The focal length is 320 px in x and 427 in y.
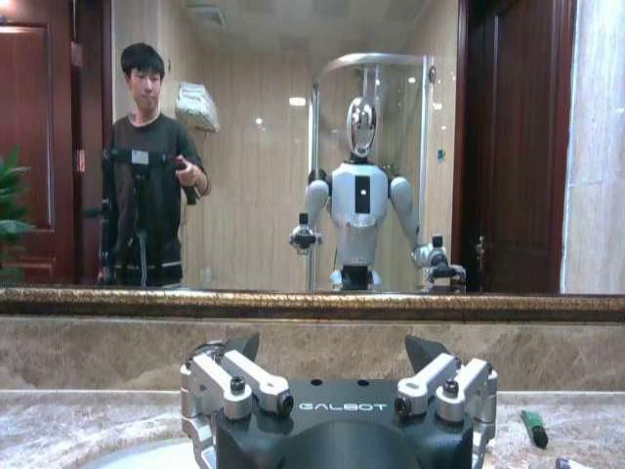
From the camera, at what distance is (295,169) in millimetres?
3003

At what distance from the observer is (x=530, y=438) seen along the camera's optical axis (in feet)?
2.002

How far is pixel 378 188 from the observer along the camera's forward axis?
1.560 meters

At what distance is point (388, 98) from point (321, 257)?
110.1 centimetres

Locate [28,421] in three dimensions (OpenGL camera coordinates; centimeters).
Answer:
(-56.2, -25.8, -59.8)

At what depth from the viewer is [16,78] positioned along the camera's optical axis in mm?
1861

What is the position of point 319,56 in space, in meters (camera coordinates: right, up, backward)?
(-0.031, 1.311, -3.026)

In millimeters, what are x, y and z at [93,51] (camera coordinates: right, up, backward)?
(-1435, 882, -1951)

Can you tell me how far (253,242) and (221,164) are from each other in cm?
63.1

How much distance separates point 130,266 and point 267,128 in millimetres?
1796

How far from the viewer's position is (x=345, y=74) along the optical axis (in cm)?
264.3

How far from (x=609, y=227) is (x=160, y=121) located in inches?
75.59

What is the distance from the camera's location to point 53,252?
1.837m

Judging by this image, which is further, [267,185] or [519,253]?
[267,185]

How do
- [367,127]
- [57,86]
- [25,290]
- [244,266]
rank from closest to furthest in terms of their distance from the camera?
[25,290] → [367,127] → [57,86] → [244,266]

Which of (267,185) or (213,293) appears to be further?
(267,185)

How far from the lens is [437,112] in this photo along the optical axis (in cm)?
235.5

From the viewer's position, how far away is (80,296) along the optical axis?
0.691m

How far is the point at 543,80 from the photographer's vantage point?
4.574ft

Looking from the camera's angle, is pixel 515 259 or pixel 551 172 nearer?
pixel 551 172

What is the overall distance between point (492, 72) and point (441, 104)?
19.55 inches

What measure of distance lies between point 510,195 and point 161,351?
5.339ft

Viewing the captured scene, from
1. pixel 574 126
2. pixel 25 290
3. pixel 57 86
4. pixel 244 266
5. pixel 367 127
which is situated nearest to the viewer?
pixel 25 290
